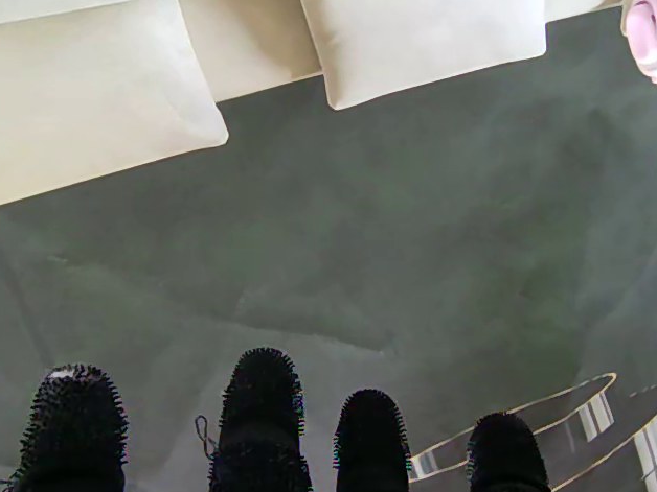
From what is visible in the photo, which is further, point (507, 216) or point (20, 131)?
point (507, 216)

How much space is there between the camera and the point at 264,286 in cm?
62.3

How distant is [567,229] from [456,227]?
0.172 m

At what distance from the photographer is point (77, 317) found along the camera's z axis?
55.8 cm

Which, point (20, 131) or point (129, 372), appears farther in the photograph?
point (129, 372)

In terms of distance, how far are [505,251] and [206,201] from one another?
0.388 metres

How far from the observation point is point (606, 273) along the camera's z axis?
779 millimetres

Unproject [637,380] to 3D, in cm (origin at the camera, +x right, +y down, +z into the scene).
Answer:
(44.9, 19.6, 78.8)

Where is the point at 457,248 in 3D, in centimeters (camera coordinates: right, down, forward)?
(16.6, 0.3, 71.8)

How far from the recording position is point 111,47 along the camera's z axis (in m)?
0.555

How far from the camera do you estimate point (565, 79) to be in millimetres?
744

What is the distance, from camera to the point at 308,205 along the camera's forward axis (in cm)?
64.0

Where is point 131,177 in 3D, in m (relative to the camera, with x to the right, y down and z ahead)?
(-0.188, -0.066, 0.570)

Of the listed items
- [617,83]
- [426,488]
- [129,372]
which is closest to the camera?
[129,372]

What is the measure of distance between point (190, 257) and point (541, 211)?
0.457m

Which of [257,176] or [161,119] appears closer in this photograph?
[161,119]

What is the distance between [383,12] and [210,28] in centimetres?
19.5

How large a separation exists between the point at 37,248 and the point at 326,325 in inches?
11.80

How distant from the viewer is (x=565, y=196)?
2.492 ft

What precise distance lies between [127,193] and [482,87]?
43.9 centimetres

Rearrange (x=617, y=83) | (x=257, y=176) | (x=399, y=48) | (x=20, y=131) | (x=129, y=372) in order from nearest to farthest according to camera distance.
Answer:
1. (x=20, y=131)
2. (x=129, y=372)
3. (x=257, y=176)
4. (x=399, y=48)
5. (x=617, y=83)

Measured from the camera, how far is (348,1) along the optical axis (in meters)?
0.634

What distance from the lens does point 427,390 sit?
0.713m
